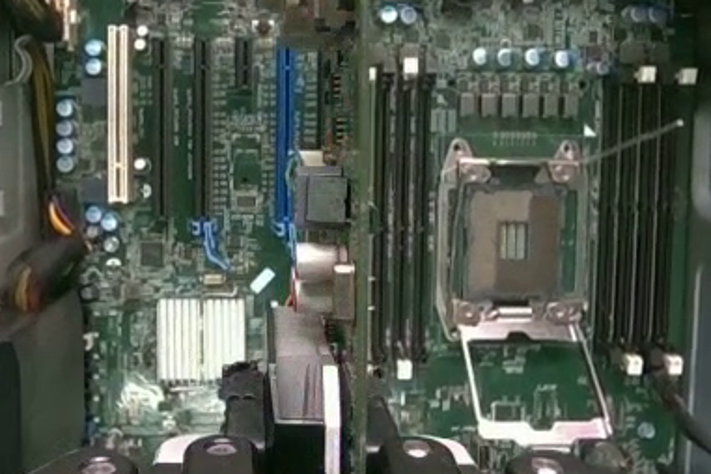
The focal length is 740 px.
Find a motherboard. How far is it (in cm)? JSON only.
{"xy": [484, 142], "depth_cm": 36.9}
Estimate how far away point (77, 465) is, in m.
0.101
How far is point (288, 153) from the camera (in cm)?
36.6
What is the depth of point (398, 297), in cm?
36.9
